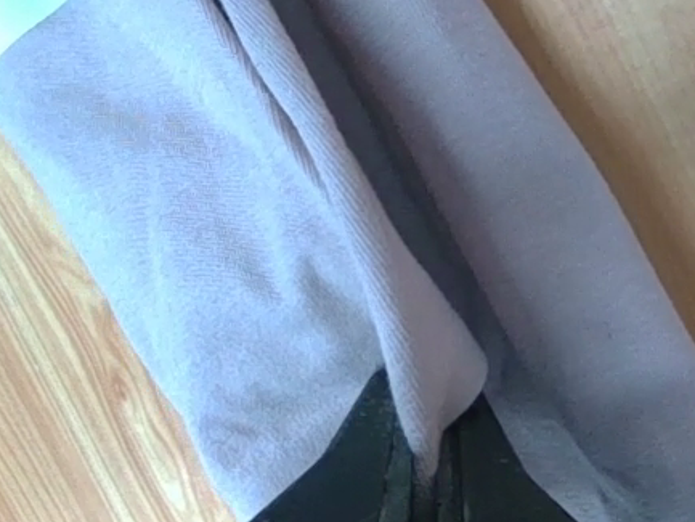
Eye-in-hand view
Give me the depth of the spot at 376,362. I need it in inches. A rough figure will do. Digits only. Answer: 6
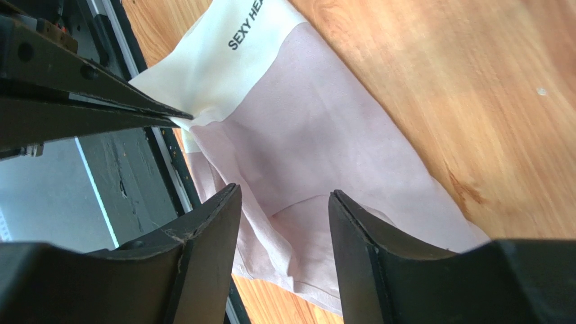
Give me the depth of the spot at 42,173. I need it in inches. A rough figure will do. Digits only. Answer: 17
